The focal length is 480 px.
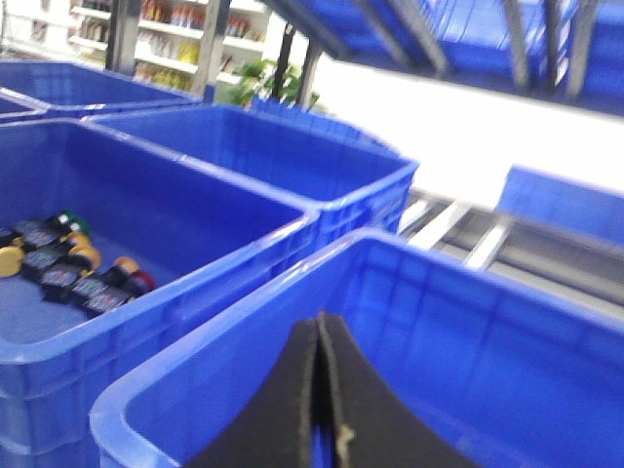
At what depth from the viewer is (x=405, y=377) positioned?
1.619 feet

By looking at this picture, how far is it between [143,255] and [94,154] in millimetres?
150

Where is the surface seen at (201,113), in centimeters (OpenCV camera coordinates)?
(-20.1, -20.4, 90.0)

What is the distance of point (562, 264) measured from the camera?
1025 millimetres

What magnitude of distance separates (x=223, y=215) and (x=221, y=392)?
0.273m

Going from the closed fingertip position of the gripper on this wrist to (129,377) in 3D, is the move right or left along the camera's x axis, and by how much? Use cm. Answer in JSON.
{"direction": "left", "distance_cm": 9.8}

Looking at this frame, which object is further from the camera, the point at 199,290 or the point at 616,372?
the point at 616,372

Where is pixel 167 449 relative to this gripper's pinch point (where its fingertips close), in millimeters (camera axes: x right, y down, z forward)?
(-87, 102, 170)

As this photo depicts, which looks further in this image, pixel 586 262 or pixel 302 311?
pixel 586 262

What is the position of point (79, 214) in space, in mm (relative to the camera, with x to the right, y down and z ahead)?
(-330, -13, 696)

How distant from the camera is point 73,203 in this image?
2.284ft

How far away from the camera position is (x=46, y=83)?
1086mm

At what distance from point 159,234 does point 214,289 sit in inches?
11.17

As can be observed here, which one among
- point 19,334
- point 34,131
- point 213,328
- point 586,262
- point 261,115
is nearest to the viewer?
point 213,328

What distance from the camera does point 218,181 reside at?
0.552m

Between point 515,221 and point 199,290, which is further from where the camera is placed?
point 515,221

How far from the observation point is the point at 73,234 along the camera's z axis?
0.631m

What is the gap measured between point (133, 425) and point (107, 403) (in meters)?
0.022

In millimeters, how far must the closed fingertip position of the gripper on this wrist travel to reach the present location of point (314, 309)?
305

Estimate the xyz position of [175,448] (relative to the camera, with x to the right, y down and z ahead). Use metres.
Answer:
(-0.081, 0.136, 0.292)

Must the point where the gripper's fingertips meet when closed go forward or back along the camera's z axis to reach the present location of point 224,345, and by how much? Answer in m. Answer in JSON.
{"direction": "forward", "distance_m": 0.191}

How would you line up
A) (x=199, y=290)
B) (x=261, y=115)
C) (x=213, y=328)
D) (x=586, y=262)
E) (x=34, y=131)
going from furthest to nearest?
(x=586, y=262) → (x=261, y=115) → (x=34, y=131) → (x=199, y=290) → (x=213, y=328)

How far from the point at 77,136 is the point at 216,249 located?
0.258 m

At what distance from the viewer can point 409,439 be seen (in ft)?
0.218

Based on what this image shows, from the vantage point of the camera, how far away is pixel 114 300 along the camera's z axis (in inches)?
20.99

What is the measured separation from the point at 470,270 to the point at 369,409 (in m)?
0.382

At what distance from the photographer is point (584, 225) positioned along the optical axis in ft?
4.394
